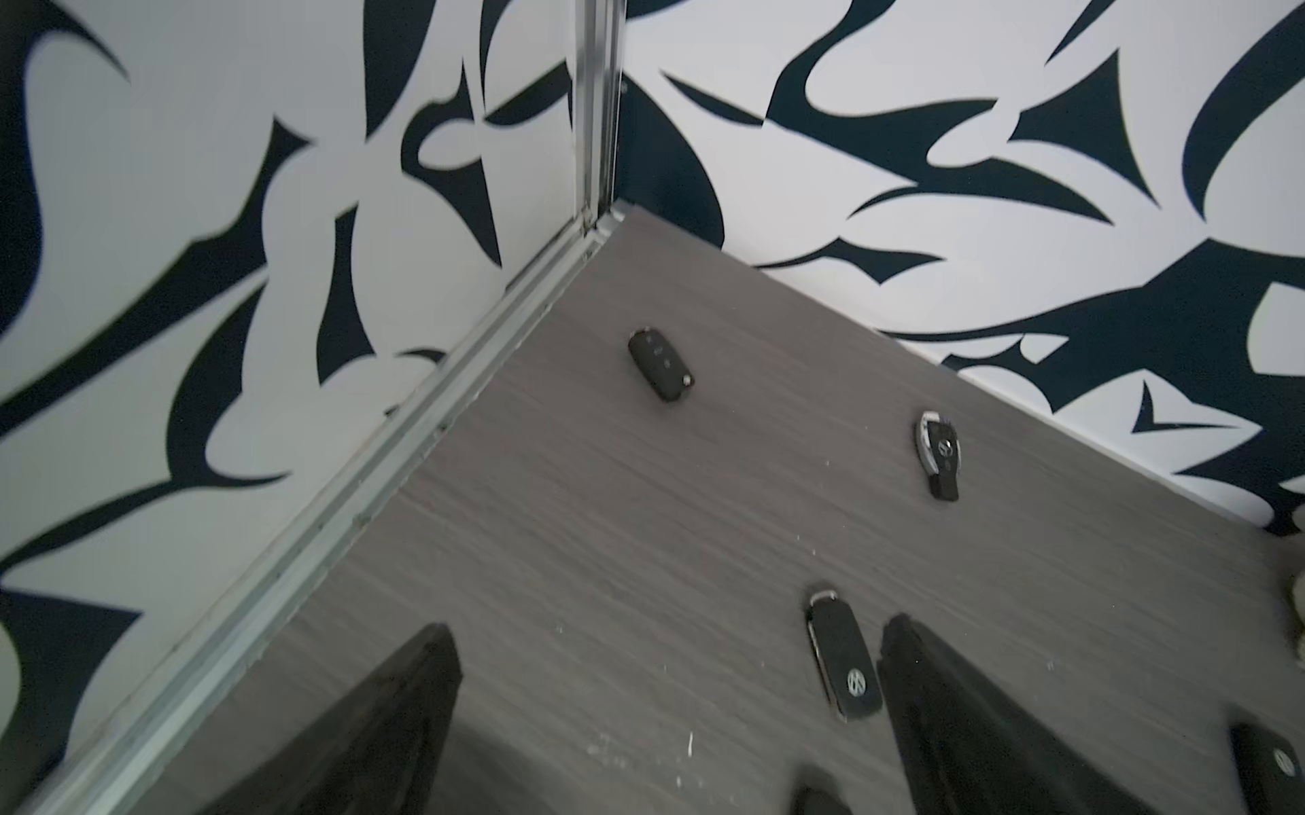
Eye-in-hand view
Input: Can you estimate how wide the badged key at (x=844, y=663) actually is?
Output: Probably around 3.7 cm.
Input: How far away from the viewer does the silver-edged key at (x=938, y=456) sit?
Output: About 40.0 cm from the camera.
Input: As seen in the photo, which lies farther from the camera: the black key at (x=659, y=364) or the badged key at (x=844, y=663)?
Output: The black key, by depth.
